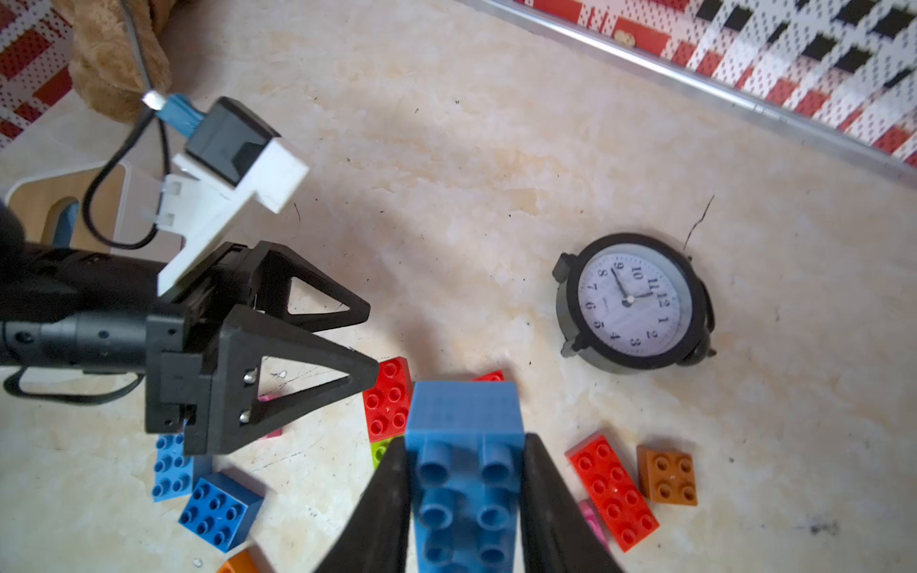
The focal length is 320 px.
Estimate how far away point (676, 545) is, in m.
0.23
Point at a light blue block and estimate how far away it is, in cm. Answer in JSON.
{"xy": [179, 470], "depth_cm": 25.8}
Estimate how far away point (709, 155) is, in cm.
33.0
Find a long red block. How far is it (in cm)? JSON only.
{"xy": [619, 502], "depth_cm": 22.6}
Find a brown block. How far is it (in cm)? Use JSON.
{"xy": [666, 468], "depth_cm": 22.8}
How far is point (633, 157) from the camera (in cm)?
33.6
